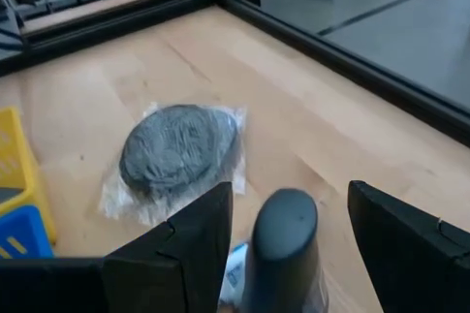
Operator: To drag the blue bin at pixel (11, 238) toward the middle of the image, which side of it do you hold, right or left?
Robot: right
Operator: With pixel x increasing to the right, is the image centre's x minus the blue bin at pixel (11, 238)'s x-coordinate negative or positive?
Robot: positive
